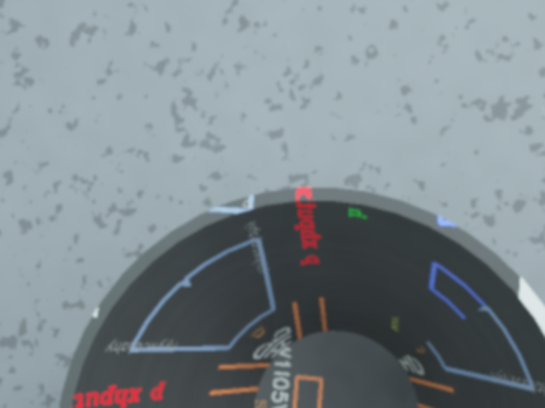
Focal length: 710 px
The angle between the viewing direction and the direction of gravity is 13°.
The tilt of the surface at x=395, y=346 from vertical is 31°.
